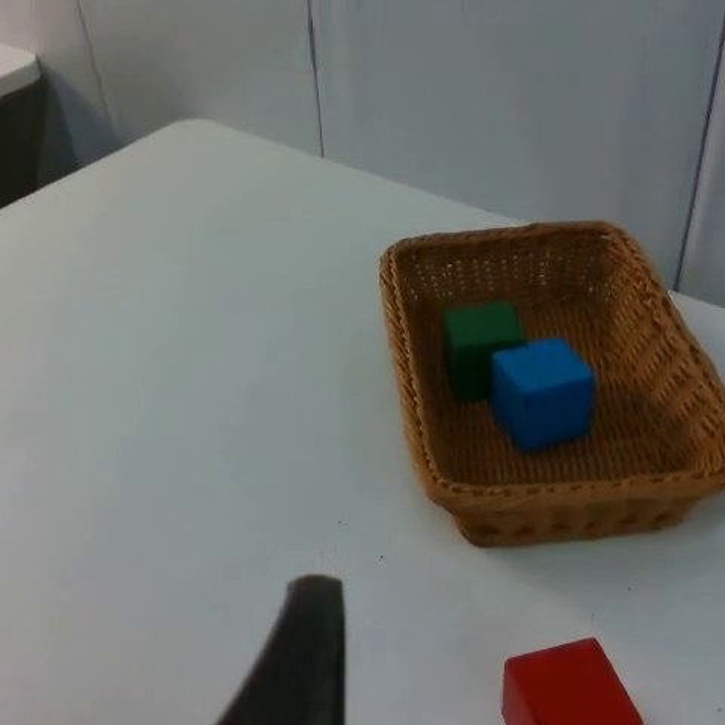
In terms of distance to the camera, between the basket and the red cube the larger belongs to the basket.
The real-world width of the basket is close to 0.20m.
